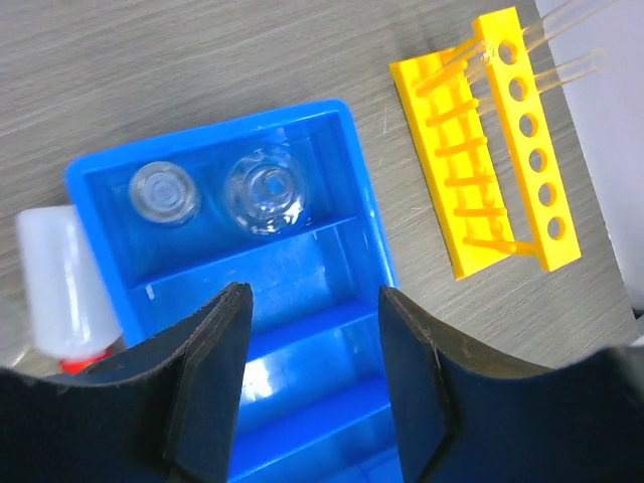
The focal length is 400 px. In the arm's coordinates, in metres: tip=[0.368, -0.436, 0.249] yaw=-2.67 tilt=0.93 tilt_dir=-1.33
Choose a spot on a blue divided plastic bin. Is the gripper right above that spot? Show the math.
Blue divided plastic bin: pixel (314, 422)
Spot straight below the gripper: (244, 267)
Error right in the image ≈ 0.058 m
Error up in the image ≈ -0.136 m
Image right, in the arm's axes = (cos(yaw), sin(yaw)) = (cos(-2.67), sin(-2.67)) = (-0.891, -0.454)
Image up, in the arm's axes = (-sin(yaw), cos(yaw)) = (0.454, -0.891)
Move = error right × image right + error up × image up = 0.058 × (-0.891, -0.454) + (-0.136) × (0.454, -0.891) = (-0.113, 0.095) m
Goal = tip + move = (0.368, -0.436) + (-0.113, 0.095) = (0.255, -0.341) m
Length of the move = √((-0.113)² + 0.095²) = 0.148 m
Lined up (within 0.02 m)? 0.148 ≥ 0.02, so no
